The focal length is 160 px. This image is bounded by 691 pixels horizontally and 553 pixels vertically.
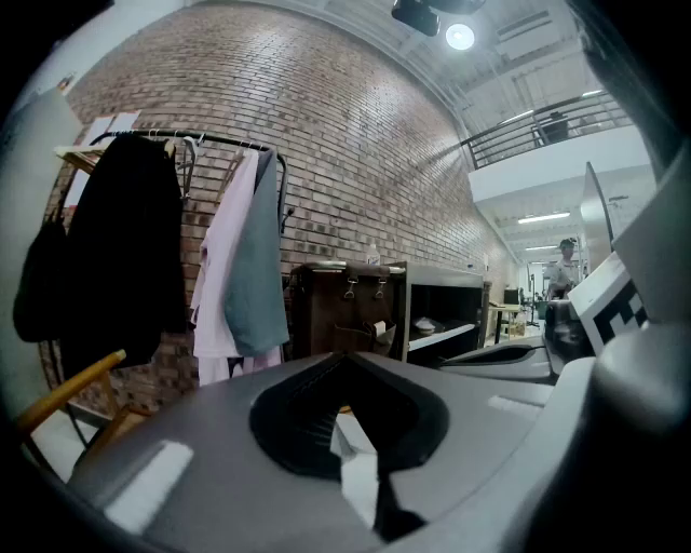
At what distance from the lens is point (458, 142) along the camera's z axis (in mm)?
2274

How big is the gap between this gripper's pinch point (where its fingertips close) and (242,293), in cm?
27.0

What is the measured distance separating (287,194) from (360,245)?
50.9 cm

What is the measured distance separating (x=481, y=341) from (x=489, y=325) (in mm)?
2456

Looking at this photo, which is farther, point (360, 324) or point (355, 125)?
point (355, 125)

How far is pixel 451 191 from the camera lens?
176.6 centimetres

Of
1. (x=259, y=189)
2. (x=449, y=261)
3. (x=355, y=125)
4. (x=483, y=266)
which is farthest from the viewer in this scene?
(x=483, y=266)

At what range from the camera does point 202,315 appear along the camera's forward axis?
9.73 inches

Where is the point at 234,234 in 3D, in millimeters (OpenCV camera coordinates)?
(-226, -81, 293)

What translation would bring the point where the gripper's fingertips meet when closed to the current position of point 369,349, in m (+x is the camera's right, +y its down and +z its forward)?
(0.062, 0.161, 0.329)

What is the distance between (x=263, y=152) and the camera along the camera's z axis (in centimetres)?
34.7

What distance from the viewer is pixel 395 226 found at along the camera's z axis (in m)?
1.17

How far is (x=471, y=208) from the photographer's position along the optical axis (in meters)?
2.14

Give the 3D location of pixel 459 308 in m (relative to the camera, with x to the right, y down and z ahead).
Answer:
(0.808, 0.241, 1.007)

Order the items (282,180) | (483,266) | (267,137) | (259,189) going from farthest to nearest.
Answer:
(483,266)
(267,137)
(282,180)
(259,189)

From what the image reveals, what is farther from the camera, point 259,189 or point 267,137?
point 267,137

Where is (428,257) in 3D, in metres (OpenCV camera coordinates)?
(0.748, -0.153, 1.379)

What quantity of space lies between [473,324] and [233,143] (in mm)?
1549

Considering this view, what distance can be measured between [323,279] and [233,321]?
25.3 centimetres

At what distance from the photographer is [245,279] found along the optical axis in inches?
11.43

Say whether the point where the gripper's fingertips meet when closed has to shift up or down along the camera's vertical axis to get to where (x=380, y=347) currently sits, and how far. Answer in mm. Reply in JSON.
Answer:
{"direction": "down", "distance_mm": 162}

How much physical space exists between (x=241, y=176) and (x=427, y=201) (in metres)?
1.60

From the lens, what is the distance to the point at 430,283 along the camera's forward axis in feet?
1.92

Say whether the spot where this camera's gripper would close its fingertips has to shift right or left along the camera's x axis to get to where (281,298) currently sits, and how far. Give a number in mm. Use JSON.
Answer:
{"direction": "left", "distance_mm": 152}

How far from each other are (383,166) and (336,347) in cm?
131.7

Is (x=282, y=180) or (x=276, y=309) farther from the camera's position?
(x=282, y=180)

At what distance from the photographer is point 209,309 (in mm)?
256
